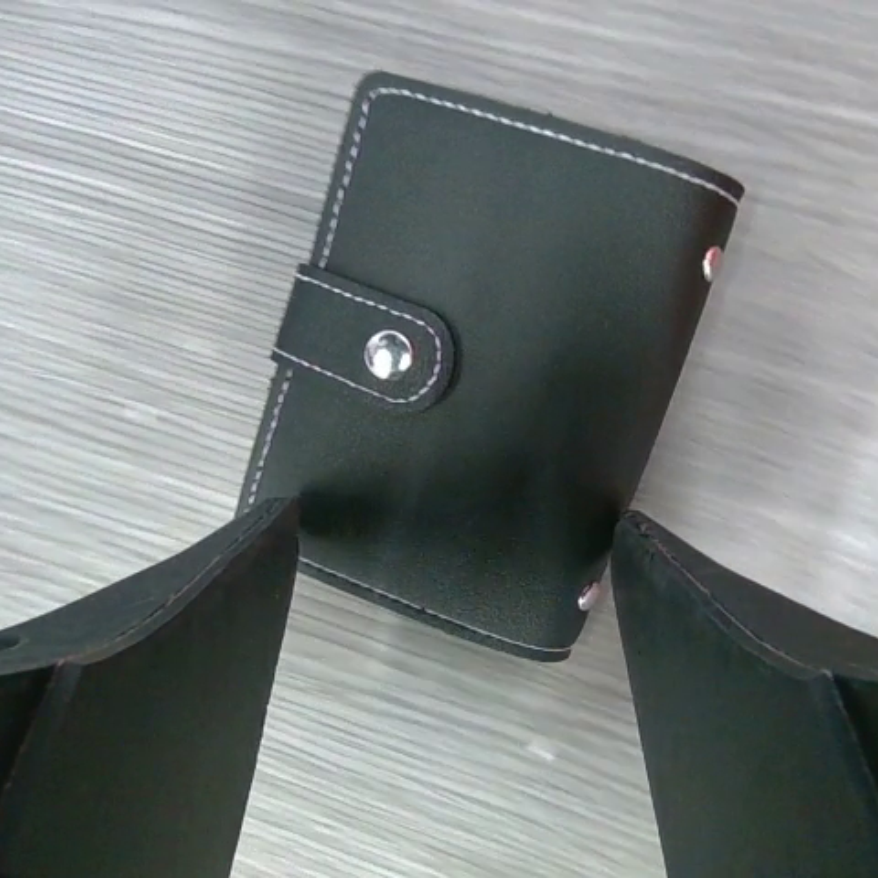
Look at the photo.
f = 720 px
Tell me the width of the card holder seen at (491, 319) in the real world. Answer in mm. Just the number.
79
